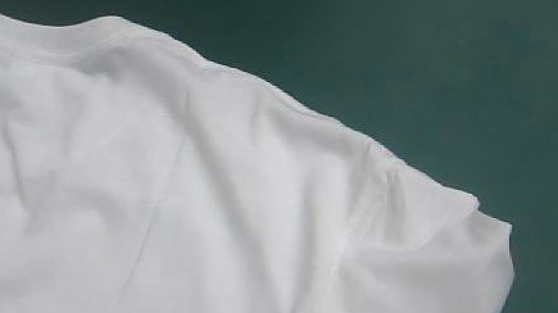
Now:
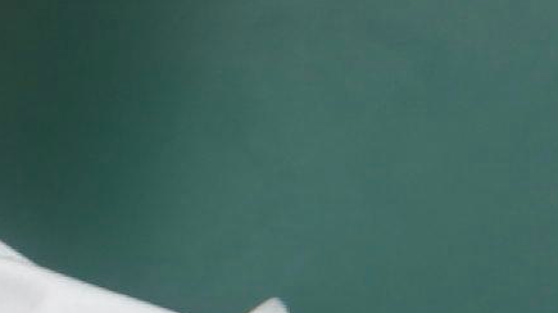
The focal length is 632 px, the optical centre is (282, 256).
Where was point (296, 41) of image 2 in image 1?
[461, 101]
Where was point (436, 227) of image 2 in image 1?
[550, 220]
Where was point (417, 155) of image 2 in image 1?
[539, 175]
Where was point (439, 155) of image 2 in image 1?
[554, 177]
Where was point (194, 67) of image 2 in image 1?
[394, 110]
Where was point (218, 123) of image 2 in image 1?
[407, 144]
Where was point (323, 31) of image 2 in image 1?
[480, 96]
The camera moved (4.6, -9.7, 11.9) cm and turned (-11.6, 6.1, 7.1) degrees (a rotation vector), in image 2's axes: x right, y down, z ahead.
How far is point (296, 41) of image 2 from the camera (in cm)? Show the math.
In image 1: (461, 101)
Lens distortion: small
Corrected for the turn = (461, 101) rotated by (11.6, -6.1, -7.1) degrees = (371, -57)
Disparity in y = -57 − 41 = -98 px
Pixels from centre = -57 − 256 = -313 px
Depth = (focal length × move down − pixels from centre × move ahead) / disparity = (632 × (-9.7) − (-313) × 11.9) / (-98) = (-6130.4 − (-3724.7)) / (-98) = -2405.7 / (-98) = 24.5 cm
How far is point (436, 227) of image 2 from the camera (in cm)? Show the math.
In image 1: (550, 220)
Lens distortion: small
Corrected for the turn = (550, 220) rotated by (11.6, -6.1, -7.1) degrees = (468, 63)
Disparity in y = 63 − 227 = -164 px
Pixels from centre = 63 − 256 = -193 px
Depth = (focal length × move down − pixels from centre × move ahead) / disparity = (632 × (-9.7) − (-193) × 11.9) / (-164) = (-6130.4 − (-2296.7)) / (-164) = -3833.7 / (-164) = 23.4 cm
